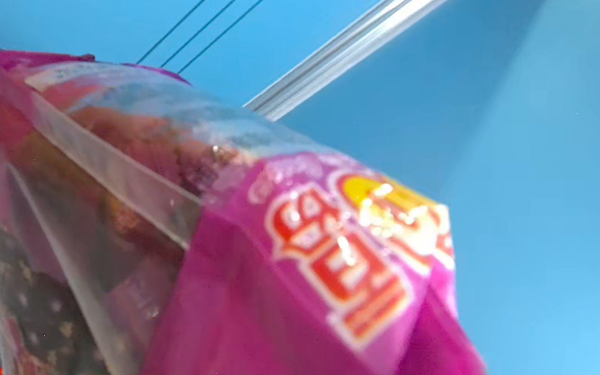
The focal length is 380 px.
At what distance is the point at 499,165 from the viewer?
2.224ft

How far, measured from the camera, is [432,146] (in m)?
0.711

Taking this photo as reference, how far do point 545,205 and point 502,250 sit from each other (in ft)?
0.248

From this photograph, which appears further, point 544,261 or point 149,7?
point 544,261

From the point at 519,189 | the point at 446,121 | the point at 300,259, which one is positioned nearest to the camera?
the point at 300,259

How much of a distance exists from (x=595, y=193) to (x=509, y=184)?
0.292 feet

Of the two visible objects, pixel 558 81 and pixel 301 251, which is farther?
pixel 558 81

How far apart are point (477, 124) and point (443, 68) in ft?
0.340

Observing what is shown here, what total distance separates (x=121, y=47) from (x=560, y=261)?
2.194 ft

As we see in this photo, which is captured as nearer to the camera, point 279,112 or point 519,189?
point 519,189

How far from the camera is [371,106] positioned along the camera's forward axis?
756 millimetres

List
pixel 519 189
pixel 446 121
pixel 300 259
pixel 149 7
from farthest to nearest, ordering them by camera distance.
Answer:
1. pixel 446 121
2. pixel 519 189
3. pixel 149 7
4. pixel 300 259

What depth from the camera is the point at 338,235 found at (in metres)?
0.067

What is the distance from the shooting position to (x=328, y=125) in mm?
773

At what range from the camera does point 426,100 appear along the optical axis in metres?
0.731

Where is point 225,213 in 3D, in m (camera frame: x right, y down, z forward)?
(-0.014, 0.004, 0.069)

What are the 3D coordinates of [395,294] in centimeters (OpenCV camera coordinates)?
(1.4, 1.6, 6.3)

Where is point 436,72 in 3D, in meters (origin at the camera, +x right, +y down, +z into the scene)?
(0.204, -0.167, 0.736)

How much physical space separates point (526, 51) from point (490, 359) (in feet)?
1.387

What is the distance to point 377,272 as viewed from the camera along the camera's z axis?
0.212ft

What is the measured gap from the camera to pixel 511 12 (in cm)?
72.1

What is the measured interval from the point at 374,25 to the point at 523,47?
0.703 ft

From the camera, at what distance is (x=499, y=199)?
66.7 centimetres
